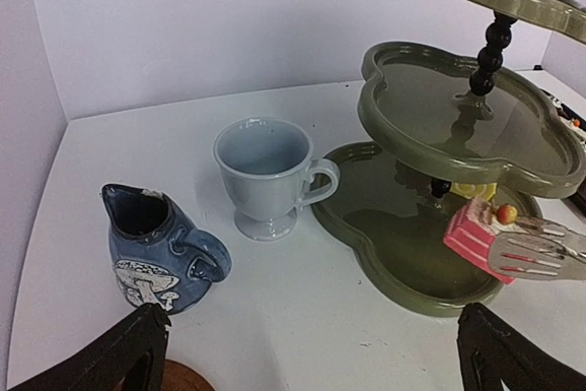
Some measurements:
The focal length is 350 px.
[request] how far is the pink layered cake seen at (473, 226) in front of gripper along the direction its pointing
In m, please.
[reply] 0.109 m forward.
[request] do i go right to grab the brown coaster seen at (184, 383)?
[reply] no
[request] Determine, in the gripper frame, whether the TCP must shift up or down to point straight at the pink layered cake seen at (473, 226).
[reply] Shift down.
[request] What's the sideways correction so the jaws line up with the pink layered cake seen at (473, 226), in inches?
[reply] My estimate is 4.2 in right.
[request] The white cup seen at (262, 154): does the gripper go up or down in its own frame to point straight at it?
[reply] It's down in the gripper's frame.
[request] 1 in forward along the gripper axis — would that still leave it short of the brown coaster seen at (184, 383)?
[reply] yes
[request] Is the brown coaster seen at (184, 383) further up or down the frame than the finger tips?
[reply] In the frame, the brown coaster seen at (184, 383) appears further down.
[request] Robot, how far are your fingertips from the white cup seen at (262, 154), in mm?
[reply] Roughly 258 mm.
